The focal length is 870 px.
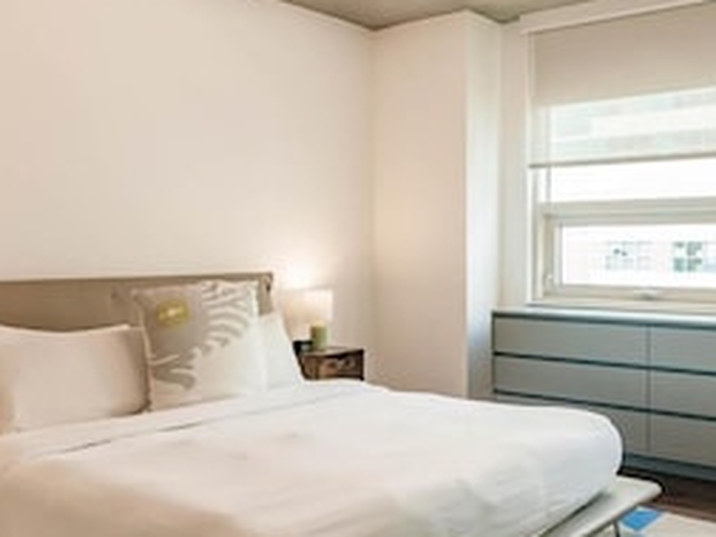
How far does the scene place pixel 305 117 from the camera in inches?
195

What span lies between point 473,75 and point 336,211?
112 cm

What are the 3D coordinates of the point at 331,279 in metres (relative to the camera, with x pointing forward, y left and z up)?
(5.10, 0.15, -0.07)

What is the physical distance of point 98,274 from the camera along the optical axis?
398 centimetres

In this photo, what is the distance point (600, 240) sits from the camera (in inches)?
199

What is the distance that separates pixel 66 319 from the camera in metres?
3.66

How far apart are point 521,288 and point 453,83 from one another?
1283 mm

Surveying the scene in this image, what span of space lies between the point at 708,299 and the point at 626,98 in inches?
47.1

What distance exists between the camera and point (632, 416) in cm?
437

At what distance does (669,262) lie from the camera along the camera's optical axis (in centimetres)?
476

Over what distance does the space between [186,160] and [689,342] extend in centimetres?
262

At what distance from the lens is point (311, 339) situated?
184 inches

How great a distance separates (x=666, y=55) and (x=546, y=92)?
0.74 metres

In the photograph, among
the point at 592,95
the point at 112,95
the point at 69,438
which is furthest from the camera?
the point at 592,95

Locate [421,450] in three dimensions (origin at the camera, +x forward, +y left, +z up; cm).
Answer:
(263, -20, -55)

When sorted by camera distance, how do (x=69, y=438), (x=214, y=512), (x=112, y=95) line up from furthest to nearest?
(x=112, y=95)
(x=69, y=438)
(x=214, y=512)

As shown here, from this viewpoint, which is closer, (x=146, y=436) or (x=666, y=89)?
(x=146, y=436)

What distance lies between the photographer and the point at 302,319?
15.2 feet

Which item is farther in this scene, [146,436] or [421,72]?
[421,72]

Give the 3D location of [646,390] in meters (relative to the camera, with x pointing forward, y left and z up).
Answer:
(4.31, -1.45, -0.61)

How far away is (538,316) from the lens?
4.77 m

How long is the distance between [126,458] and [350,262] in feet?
9.33

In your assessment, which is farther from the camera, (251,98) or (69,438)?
(251,98)
